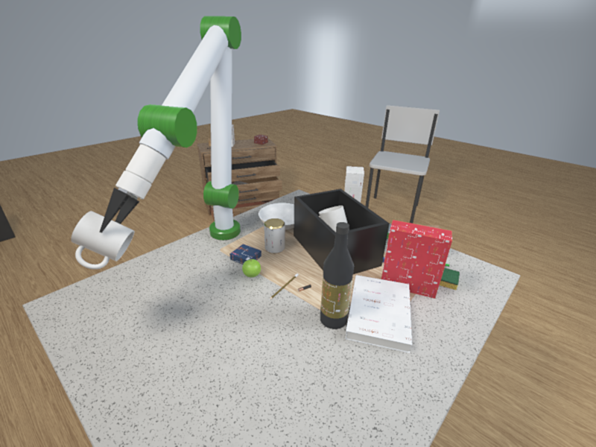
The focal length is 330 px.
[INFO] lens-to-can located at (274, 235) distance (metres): 1.15
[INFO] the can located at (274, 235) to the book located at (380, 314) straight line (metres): 0.45
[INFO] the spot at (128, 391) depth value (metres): 0.72
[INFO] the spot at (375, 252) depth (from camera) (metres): 1.08
